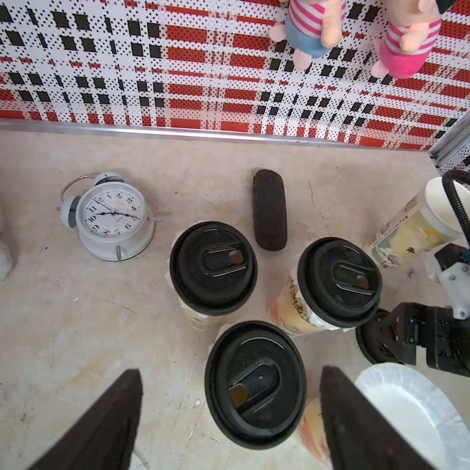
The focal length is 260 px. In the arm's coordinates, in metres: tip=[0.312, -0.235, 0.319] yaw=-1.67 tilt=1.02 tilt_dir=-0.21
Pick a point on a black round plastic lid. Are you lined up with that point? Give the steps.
Black round plastic lid: pixel (256, 385)
Spot straight below the gripper: (189, 395)
Offset right in the picture ≈ 0.044 m
Offset up in the picture ≈ 0.004 m
Picture right, in the arm's axes = (cos(yaw), sin(yaw)) = (cos(-1.67), sin(-1.67)) = (-0.099, -0.995)
Picture up, in the arm's axes = (-sin(yaw), cos(yaw)) = (0.995, -0.099)
Move = offset right * picture right + offset up * picture up = 0.044 * (-0.099, -0.995) + 0.004 * (0.995, -0.099) = (0.000, -0.044) m
New position = tip + move = (0.312, -0.235) + (0.000, -0.044) = (0.312, -0.279) m
Length of the move = sqrt(0.000^2 + (-0.044)^2) = 0.044 m
Lined up (within 0.02 m)? 0.044 >= 0.02, so no
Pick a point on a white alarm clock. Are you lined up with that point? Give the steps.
White alarm clock: pixel (112, 219)
Spot straight below the gripper: (189, 395)
Offset right in the picture ≈ -0.137 m
Offset up in the picture ≈ 0.221 m
Picture right, in the arm's axes = (cos(yaw), sin(yaw)) = (cos(-1.67), sin(-1.67)) = (-0.099, -0.995)
Picture up, in the arm's axes = (-sin(yaw), cos(yaw)) = (0.995, -0.099)
Move = offset right * picture right + offset up * picture up = -0.137 * (-0.099, -0.995) + 0.221 * (0.995, -0.099) = (0.233, 0.114) m
New position = tip + move = (0.312, -0.235) + (0.233, 0.114) = (0.545, -0.121) m
Length of the move = sqrt(0.233^2 + 0.114^2) = 0.259 m
Lined up (within 0.02 m)? 0.259 >= 0.02, so no
